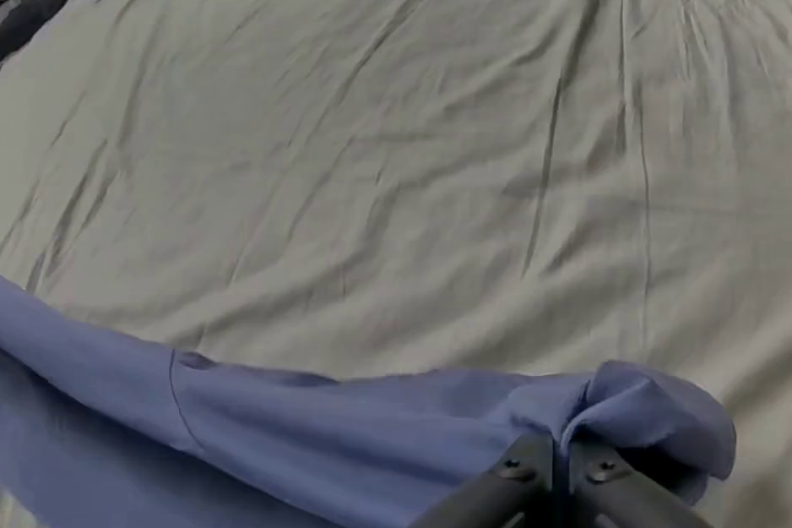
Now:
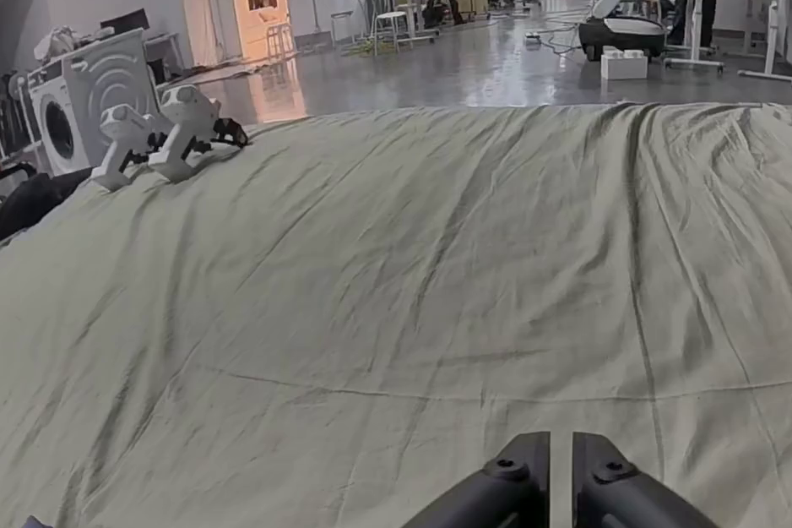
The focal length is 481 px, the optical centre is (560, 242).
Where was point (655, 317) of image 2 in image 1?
[573, 117]
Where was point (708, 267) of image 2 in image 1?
[649, 78]
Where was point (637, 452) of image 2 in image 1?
[510, 245]
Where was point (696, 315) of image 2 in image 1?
[616, 122]
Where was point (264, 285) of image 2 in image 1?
[217, 71]
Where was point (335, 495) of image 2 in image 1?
[234, 259]
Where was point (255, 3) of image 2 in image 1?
out of view
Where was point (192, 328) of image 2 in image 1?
[148, 116]
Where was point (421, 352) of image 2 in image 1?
[337, 130]
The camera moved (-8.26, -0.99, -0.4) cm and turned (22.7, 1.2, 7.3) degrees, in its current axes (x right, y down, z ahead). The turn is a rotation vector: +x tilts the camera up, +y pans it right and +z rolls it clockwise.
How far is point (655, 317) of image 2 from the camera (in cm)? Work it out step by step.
Match in image 1: (573, 117)
Lens distortion: small
Without the rotation = (573, 117) rotated by (-22.7, -1.2, -7.3) degrees = (559, 310)
Shift in x = 559 - 655 = -96 px
Pixels from centre = 559 - 560 = -1 px
Depth = (focal length · move right - pixels from centre · move ahead) / shift = (481 · (-8.26) - (-1) · (-0.4)) / (-96) = (-3973.06 - 0.4) / (-96) = -3973.46 / (-96) = 41.4 cm
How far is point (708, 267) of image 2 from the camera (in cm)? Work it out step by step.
Match in image 1: (649, 78)
Lens distortion: small
Without the rotation = (649, 78) rotated by (-22.7, -1.2, -7.3) degrees = (625, 266)
Shift in x = 625 - 708 = -83 px
Pixels from centre = 625 - 560 = 65 px
Depth = (focal length · move right - pixels from centre · move ahead) / shift = (481 · (-8.26) - 65 · (-0.4)) / (-83) = (-3973.06 - (-26)) / (-83) = -3947.06 / (-83) = 47.6 cm
